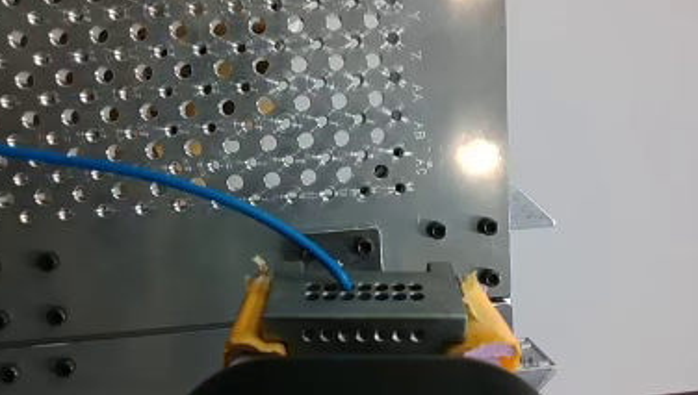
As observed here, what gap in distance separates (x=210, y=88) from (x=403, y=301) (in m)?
0.219

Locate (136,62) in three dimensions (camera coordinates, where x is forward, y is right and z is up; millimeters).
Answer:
(293, -109, 70)

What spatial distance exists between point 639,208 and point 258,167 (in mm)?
230

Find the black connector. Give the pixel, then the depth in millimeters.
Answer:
[362,306], 108 millimeters

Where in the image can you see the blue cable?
(145, 177)

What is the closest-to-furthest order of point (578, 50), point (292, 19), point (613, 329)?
point (292, 19)
point (578, 50)
point (613, 329)

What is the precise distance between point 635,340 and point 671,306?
0.031 meters

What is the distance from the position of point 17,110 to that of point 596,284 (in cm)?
34.3

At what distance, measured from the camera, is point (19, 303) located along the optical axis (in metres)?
0.303

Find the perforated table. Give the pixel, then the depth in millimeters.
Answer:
(188, 65), 295 millimeters

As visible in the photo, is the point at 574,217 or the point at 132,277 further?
the point at 574,217

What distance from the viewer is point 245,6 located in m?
0.293

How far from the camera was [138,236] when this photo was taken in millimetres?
303

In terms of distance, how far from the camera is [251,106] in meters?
0.299

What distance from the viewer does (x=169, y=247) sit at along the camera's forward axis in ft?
1.001

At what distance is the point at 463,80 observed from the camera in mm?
306

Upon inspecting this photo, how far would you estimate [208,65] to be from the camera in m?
0.295

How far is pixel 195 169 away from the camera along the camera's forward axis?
0.301m

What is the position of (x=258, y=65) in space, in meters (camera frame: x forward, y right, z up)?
(0.299, -0.047, 0.069)
